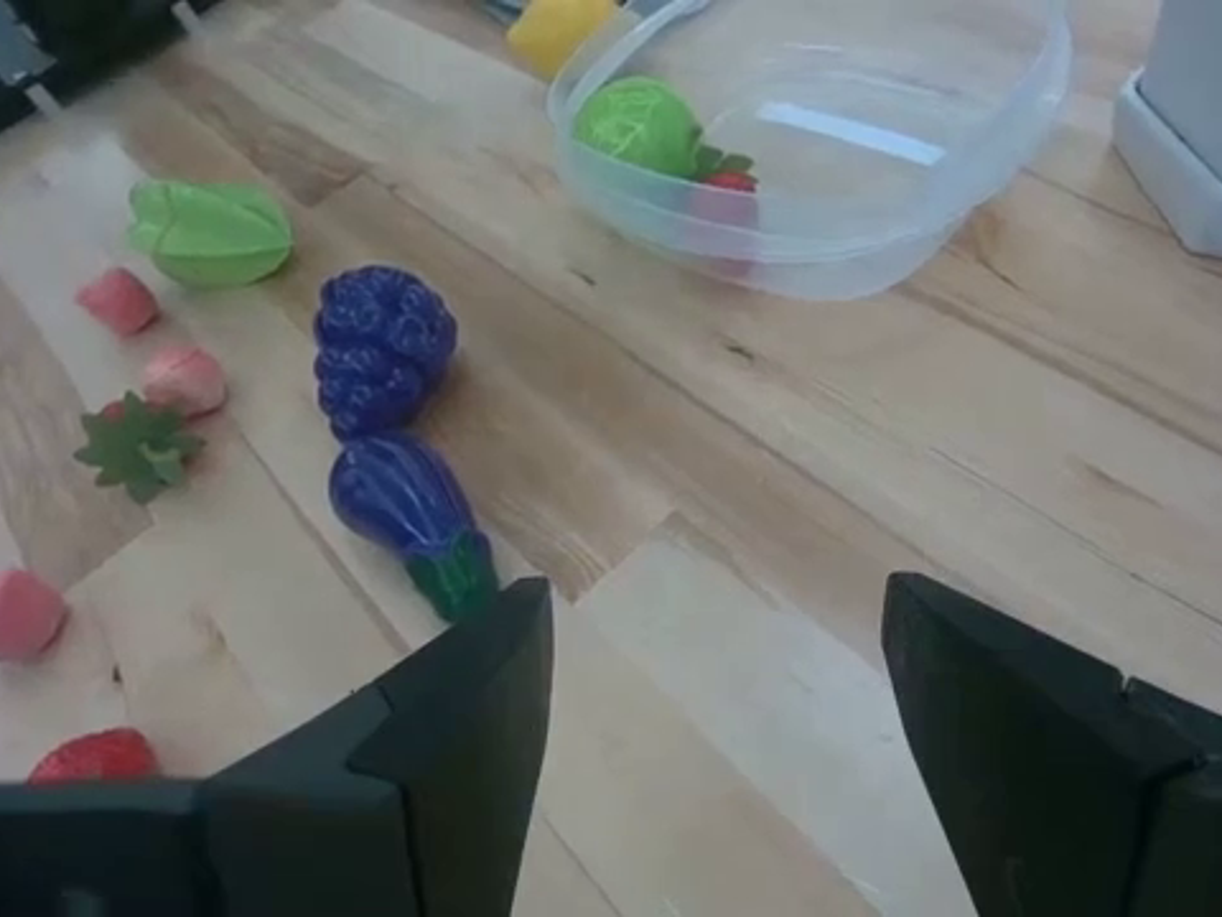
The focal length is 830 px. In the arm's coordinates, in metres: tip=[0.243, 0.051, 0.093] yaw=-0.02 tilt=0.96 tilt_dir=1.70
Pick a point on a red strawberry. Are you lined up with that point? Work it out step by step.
Red strawberry: at (105, 755)
Going straight down, the gripper lands at: (778, 795)
Error right in the picture ≈ -0.183 m
Error up in the picture ≈ 0.012 m
Picture right, in the arm's axes = (cos(yaw), sin(yaw)) = (cos(-0.02), sin(-0.02)) = (1.000, -0.020)
Picture up, in the arm's axes = (-sin(yaw), cos(yaw)) = (0.020, 1.000)
Move = error right × picture right + error up × picture up = -0.183 × (1.000, -0.020) + 0.012 × (0.020, 1.000) = (-0.183, 0.016) m
Goal = tip + move = (0.243, 0.051) + (-0.183, 0.016) = (0.060, 0.067) m
Length of the move = √((-0.183)² + 0.016²) = 0.184 m
Lined up (within 0.02 m)? 0.184 ≥ 0.02, so no
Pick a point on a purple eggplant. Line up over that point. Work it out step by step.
Purple eggplant: at (393, 485)
Going straight down, the gripper lands at: (778, 795)
Error right in the picture ≈ -0.107 m
Error up in the picture ≈ 0.088 m
Picture right, in the arm's axes = (cos(yaw), sin(yaw)) = (cos(-0.02), sin(-0.02)) = (1.000, -0.020)
Picture up, in the arm's axes = (-sin(yaw), cos(yaw)) = (0.020, 1.000)
Move = error right × picture right + error up × picture up = -0.107 × (1.000, -0.020) + 0.088 × (0.020, 1.000) = (-0.105, 0.090) m
Goal = tip + move = (0.243, 0.051) + (-0.105, 0.090) = (0.138, 0.141) m
Length of the move = √((-0.105)² + 0.090²) = 0.138 m
Lined up before the move (within 0.02 m)? 0.138 ≥ 0.02, so no
